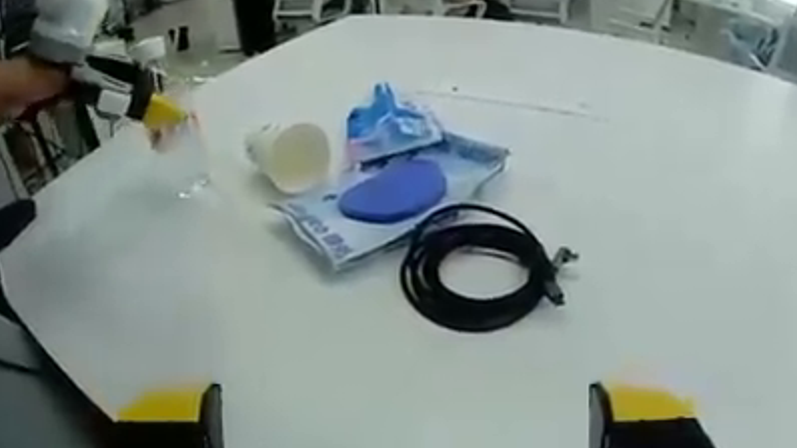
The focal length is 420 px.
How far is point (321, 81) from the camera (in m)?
0.71
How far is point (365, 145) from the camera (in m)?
0.44
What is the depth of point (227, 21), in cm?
393.4
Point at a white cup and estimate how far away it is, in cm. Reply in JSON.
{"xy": [291, 155], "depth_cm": 40.3}
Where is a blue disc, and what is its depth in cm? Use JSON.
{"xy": [407, 187], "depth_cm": 39.2}
